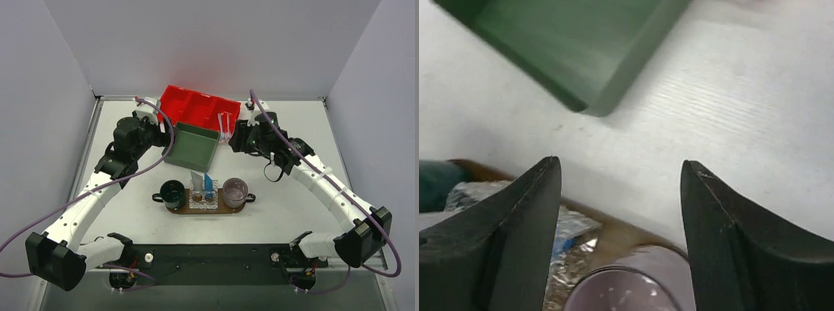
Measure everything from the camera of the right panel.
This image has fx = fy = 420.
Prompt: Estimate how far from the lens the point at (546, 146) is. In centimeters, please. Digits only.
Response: 41.8

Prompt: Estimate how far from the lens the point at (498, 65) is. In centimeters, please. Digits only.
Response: 43.6

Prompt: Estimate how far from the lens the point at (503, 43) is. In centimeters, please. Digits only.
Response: 43.1

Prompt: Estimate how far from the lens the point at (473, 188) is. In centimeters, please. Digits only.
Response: 33.8

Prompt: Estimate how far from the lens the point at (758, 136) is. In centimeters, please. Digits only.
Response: 35.9

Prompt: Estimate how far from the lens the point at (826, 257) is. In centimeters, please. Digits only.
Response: 6.4

